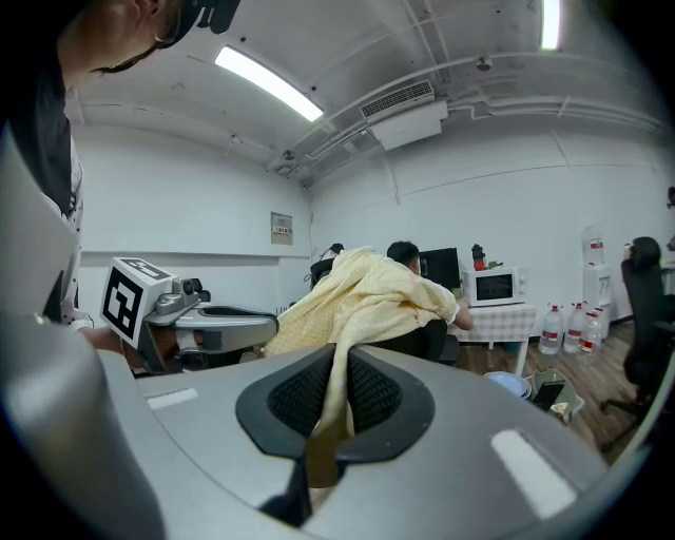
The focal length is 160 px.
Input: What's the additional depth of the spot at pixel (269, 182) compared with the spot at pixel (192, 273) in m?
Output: 0.93
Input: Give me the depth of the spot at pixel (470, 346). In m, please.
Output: 1.52
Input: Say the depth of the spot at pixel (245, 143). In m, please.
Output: 1.70
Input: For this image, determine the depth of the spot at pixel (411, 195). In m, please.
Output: 2.05
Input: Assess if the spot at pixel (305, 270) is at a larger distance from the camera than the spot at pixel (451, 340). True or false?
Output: true
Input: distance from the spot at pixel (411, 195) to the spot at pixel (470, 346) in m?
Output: 2.15
